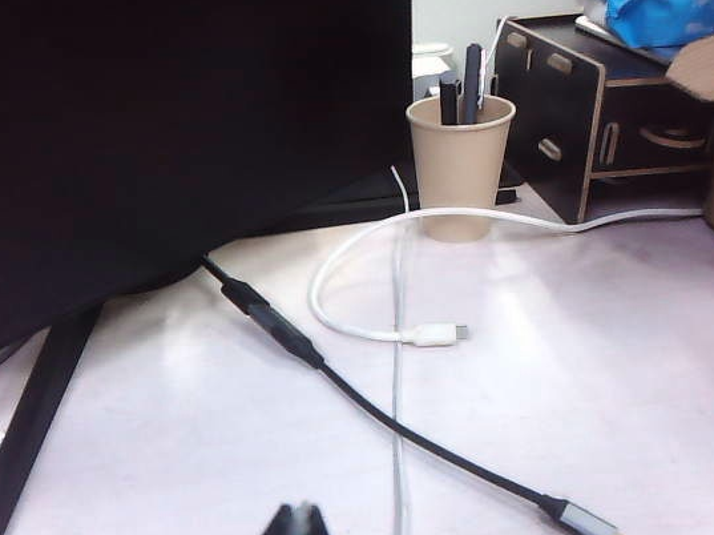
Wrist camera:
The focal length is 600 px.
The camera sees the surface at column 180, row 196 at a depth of 34 cm.
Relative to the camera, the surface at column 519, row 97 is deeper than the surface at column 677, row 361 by 20 cm.
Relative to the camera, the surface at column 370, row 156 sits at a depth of 44 cm.
